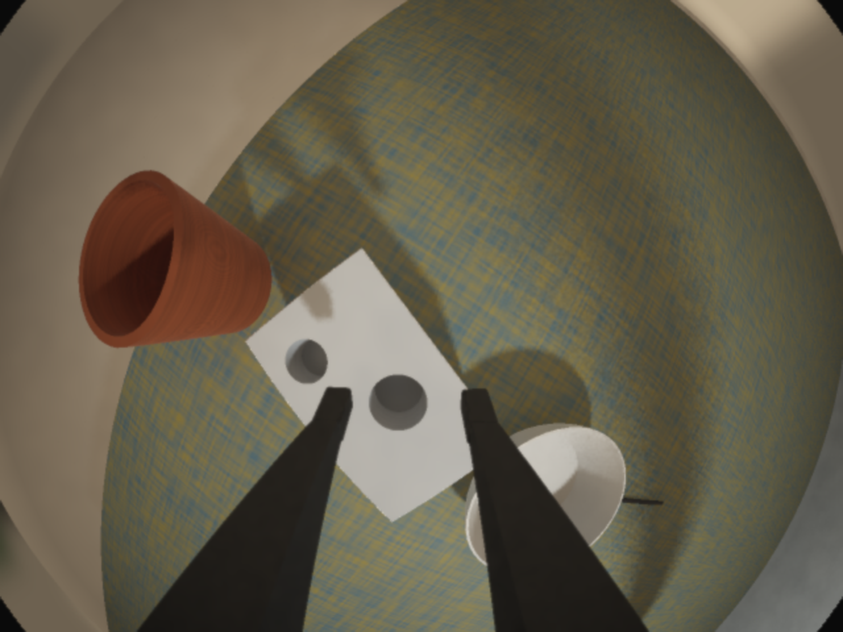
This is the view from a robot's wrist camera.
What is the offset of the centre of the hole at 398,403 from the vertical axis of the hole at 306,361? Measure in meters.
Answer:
Roughly 0.038 metres
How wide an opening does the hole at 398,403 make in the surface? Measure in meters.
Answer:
Roughly 0.022 metres
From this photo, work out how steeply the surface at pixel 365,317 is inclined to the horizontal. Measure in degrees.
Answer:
Roughly 0°
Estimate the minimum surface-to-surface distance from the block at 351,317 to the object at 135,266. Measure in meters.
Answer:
Roughly 0.026 metres
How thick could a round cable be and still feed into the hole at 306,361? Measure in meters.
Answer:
Roughly 0.017 metres
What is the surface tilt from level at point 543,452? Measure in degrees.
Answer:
Roughly 0°
